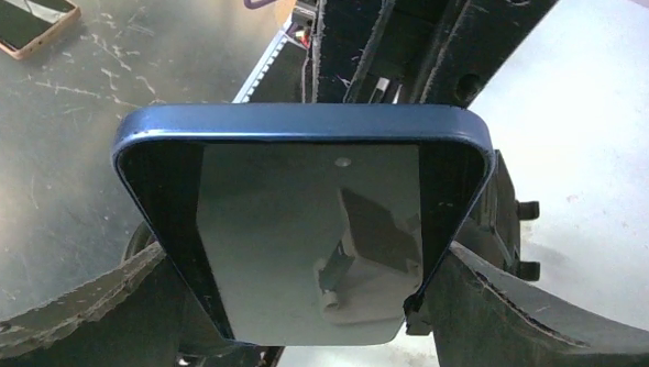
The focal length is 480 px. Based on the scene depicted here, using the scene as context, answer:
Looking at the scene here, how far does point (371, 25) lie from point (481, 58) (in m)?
0.033

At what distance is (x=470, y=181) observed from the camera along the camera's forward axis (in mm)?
92

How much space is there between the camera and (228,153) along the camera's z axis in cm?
8.5

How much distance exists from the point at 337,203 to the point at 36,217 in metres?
0.368

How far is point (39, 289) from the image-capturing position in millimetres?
356

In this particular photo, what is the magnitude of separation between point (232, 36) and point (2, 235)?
28.2cm

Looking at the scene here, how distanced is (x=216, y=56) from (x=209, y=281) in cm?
38.7

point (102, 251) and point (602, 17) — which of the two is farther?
point (602, 17)

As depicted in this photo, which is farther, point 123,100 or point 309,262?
point 123,100

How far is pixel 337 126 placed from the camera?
0.081 m

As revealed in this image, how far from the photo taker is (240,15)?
1.660 feet

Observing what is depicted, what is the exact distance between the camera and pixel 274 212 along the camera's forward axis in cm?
10.2

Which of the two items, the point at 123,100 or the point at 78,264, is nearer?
the point at 78,264

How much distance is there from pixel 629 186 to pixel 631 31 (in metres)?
0.236

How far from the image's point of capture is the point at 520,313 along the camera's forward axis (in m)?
0.084

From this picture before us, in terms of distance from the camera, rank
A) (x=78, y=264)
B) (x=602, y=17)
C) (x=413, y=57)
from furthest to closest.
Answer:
(x=602, y=17)
(x=78, y=264)
(x=413, y=57)

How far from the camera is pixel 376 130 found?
3.19 inches

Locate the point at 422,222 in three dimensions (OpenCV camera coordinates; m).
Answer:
(0.021, 0.009, 0.105)

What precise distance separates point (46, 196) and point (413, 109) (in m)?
0.392

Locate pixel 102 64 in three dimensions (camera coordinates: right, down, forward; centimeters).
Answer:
(-21.4, -11.5, 44.8)

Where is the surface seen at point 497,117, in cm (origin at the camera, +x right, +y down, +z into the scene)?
(18.6, -7.2, 51.7)

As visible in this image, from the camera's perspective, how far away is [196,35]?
1.586ft

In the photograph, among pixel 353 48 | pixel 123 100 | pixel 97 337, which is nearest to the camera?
pixel 97 337
